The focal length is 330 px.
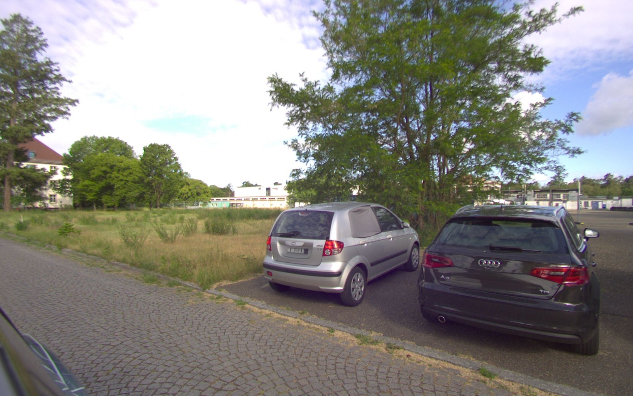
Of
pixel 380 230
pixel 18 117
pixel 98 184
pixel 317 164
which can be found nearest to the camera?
pixel 380 230

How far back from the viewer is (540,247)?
10.1ft

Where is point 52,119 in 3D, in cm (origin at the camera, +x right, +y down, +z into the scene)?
(-4486, -1291, 5694)

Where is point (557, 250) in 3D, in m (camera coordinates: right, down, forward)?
(2.25, 0.48, 3.01)

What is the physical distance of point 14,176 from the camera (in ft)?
147

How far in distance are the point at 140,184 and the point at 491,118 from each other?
185ft

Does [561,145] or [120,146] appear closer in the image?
[561,145]

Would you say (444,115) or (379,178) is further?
(379,178)

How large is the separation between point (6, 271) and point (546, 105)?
13.2 m

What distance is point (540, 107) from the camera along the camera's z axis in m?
8.02

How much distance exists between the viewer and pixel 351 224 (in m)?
4.87

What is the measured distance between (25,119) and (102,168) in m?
15.1

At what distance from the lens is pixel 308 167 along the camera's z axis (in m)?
10.8

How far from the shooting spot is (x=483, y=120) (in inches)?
391

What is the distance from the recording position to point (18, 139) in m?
47.1

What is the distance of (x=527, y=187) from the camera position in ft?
32.9

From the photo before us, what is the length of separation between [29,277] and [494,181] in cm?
1265

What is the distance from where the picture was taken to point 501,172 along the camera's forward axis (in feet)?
37.3

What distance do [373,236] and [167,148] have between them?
5767 cm

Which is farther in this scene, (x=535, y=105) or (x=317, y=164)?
(x=317, y=164)

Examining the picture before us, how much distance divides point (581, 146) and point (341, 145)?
31.9ft

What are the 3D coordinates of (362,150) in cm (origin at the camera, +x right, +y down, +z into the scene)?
(148, -130, 950)

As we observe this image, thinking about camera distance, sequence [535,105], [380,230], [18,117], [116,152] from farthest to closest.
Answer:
[116,152] → [18,117] → [535,105] → [380,230]
